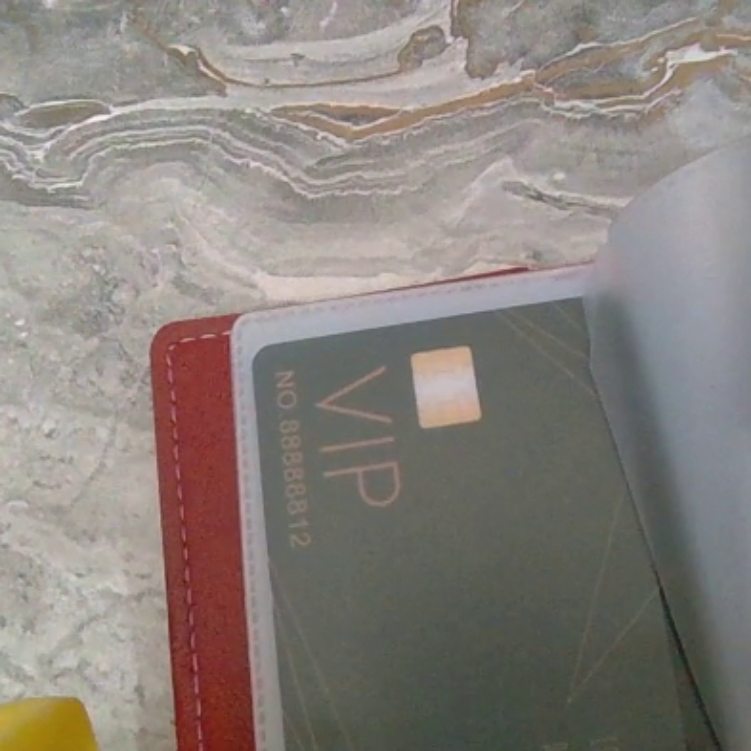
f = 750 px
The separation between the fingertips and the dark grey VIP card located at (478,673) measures 0.008m.
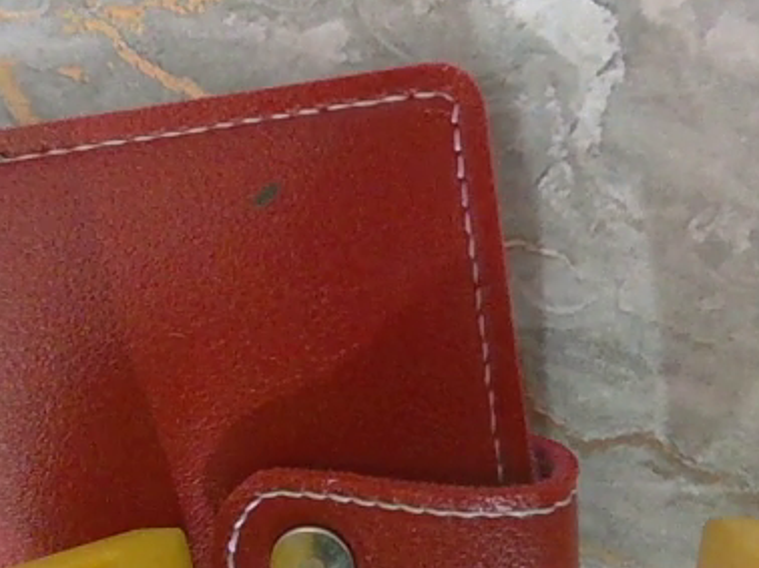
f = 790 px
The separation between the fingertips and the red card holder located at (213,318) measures 0.040m.
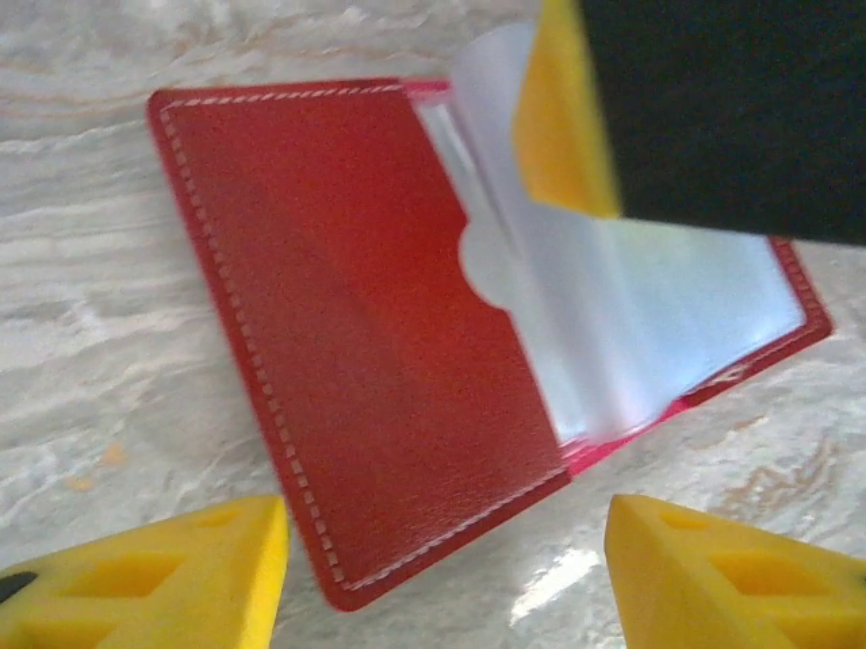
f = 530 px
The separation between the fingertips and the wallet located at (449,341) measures 0.040m.
